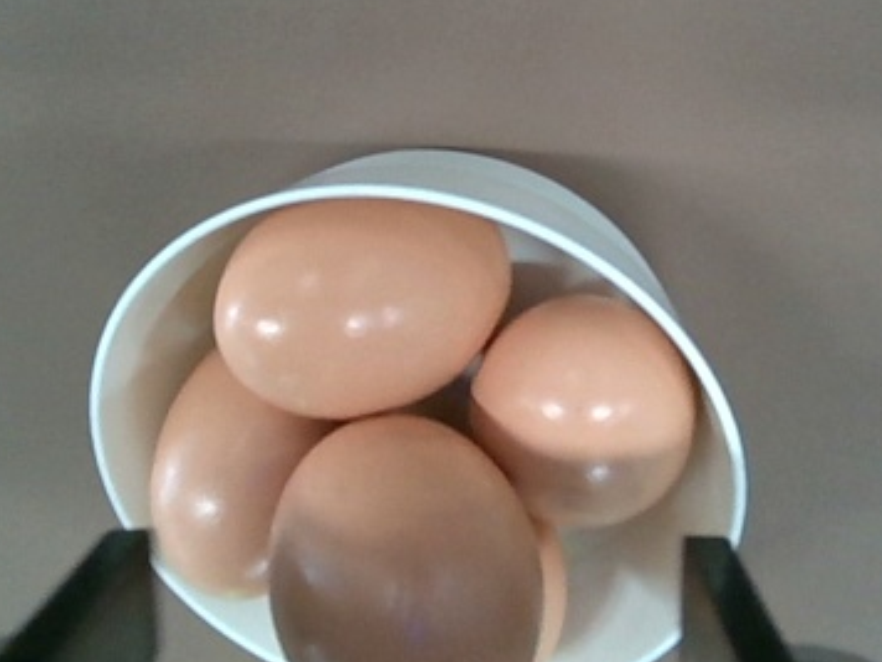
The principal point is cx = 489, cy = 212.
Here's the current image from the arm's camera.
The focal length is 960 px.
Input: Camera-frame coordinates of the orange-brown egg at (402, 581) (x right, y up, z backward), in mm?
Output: (-13, -56, -144)
